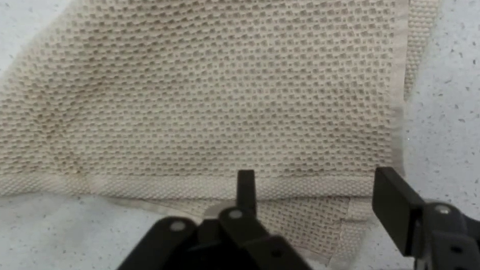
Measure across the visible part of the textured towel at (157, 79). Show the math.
True span ≈ 23.4 cm
Endpoints: (17, 57), (400, 119)
Span in the image = √((400 − 17)² + (119 − 57)²) = 388 px
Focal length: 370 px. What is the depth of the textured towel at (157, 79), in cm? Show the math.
Depth = focal length × true span ÷ span in the image = 370 × 23.4 ÷ 388 = 22.3 cm
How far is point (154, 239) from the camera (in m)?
0.110
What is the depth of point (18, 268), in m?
0.310
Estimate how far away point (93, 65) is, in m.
0.223
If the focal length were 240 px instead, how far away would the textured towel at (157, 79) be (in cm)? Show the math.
Depth = focal length × true span ÷ span in the image = 240 × 23.4 ÷ 388 = 14.5 cm
